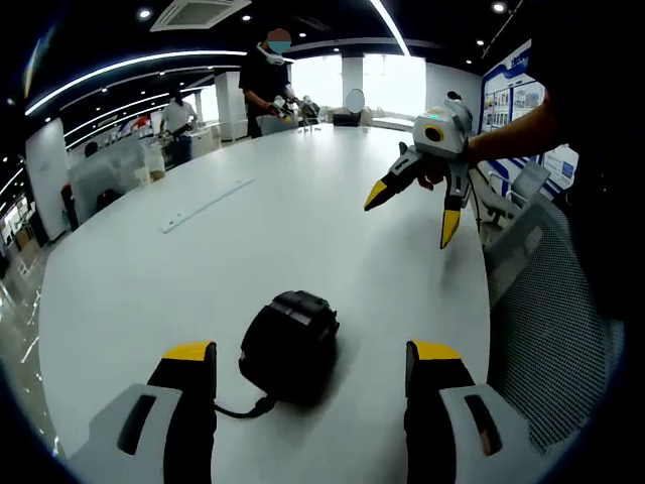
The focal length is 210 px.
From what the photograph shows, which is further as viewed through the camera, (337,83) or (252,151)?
(337,83)

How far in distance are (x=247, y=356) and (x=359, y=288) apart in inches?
6.72

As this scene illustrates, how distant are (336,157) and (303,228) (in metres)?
0.50

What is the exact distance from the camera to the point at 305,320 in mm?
132

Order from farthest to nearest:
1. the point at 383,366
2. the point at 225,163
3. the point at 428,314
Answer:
1. the point at 225,163
2. the point at 428,314
3. the point at 383,366

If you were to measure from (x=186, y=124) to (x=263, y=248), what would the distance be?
2.88m

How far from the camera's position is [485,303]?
0.22 m

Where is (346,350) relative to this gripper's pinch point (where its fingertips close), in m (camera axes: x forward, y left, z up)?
(0.081, -0.025, -0.048)

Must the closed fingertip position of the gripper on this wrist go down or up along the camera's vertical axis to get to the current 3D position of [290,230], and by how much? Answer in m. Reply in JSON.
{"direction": "up", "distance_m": 0.084}

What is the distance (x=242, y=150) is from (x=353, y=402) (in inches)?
41.72

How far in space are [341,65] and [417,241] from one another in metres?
5.77

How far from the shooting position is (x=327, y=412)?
14.6 centimetres

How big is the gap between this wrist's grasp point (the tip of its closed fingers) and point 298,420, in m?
0.10

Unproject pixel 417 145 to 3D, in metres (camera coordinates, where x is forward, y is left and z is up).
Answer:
(0.255, -0.142, 0.142)

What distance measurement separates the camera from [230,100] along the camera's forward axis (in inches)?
175.18

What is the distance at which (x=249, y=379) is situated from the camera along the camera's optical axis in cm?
12.6

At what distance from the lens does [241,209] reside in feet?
1.42

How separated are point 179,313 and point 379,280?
0.27 metres

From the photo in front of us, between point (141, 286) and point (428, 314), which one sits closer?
point (428, 314)

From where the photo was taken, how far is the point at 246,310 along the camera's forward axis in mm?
235

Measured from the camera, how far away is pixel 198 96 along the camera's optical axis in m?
4.48

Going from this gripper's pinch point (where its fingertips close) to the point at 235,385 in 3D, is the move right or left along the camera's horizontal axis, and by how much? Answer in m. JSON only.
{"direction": "left", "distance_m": 0.083}

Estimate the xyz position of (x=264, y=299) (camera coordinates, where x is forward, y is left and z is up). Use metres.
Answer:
(0.248, 0.065, -0.066)

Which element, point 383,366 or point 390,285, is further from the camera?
point 390,285

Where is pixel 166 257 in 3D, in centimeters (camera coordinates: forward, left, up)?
(30.7, 26.6, -2.1)

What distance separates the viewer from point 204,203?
465 millimetres

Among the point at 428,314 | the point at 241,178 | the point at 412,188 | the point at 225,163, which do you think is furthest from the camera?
the point at 225,163
